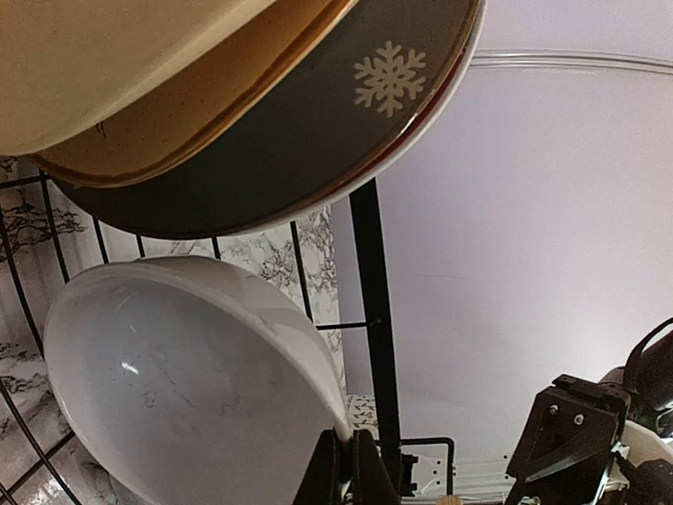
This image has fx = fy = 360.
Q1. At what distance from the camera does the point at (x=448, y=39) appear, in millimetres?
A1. 85 mm

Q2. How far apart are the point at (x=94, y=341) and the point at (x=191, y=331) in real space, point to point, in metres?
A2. 0.042 m

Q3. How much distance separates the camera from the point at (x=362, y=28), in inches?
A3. 3.4 in

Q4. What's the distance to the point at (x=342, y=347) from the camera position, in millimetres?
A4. 717 mm

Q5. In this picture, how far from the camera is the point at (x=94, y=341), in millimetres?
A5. 115 mm

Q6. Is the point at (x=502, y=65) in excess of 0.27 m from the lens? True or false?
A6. true

